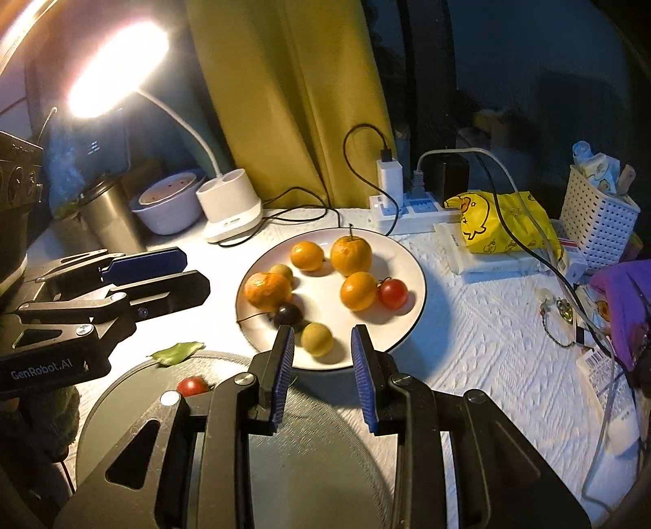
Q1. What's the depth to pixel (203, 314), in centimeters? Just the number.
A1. 25.8

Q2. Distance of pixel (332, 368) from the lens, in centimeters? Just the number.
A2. 16.4

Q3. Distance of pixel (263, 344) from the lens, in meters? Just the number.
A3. 0.201

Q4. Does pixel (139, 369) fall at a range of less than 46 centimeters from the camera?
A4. yes

